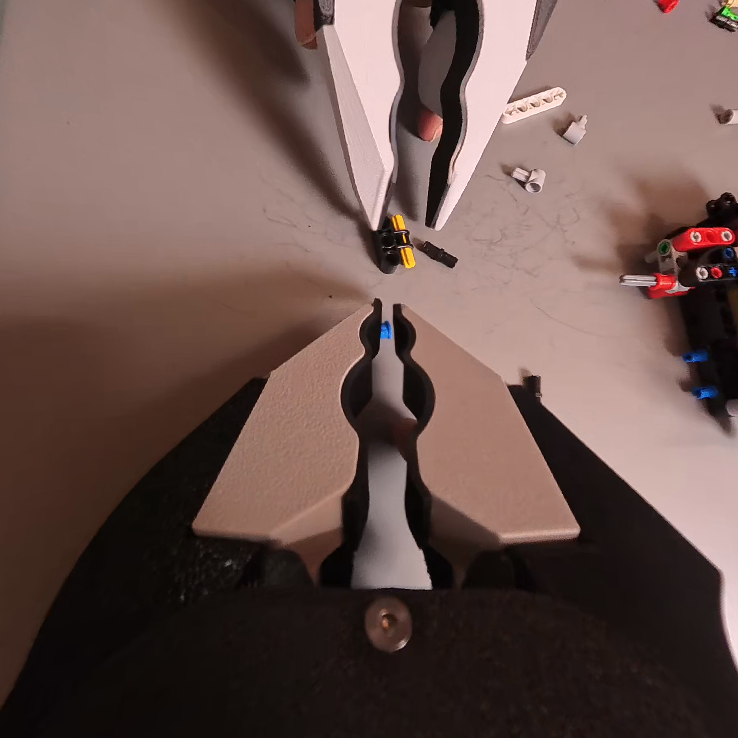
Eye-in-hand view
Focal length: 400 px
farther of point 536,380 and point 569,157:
point 569,157
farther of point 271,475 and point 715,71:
point 715,71
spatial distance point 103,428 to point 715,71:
35 cm
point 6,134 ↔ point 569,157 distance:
24 cm
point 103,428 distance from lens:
14 cm
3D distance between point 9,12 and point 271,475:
23 cm
